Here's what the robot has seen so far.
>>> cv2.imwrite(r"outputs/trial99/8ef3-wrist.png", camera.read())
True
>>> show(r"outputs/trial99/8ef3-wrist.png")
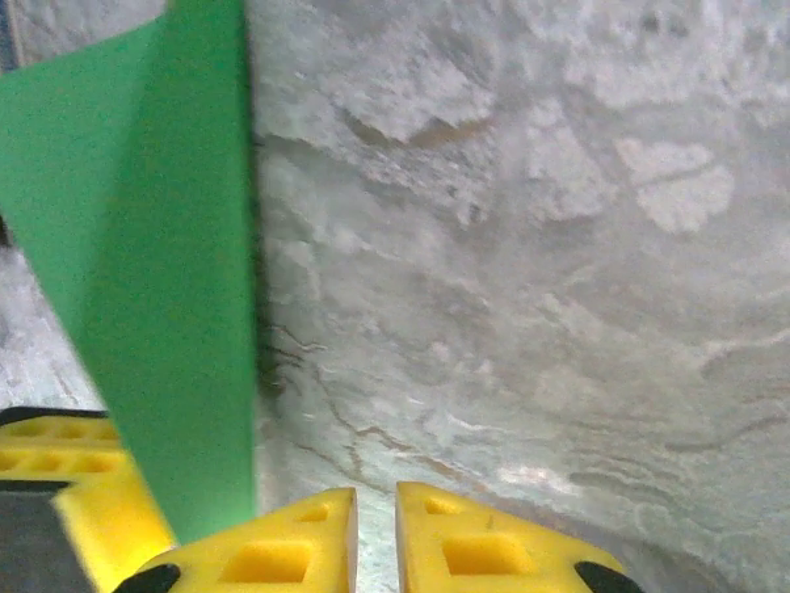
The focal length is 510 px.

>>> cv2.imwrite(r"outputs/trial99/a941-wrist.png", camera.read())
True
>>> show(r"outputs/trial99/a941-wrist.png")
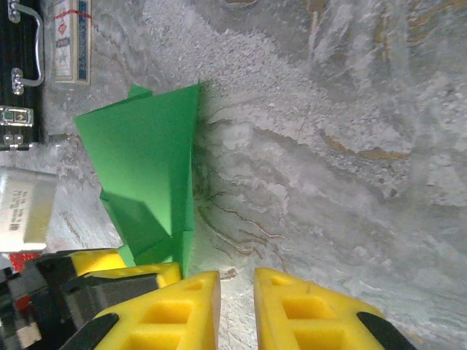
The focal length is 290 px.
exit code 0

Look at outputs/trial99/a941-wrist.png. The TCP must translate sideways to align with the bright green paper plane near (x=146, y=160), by 0.06 m to the left.
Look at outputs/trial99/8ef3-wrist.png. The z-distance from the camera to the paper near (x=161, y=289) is 0.14 m.
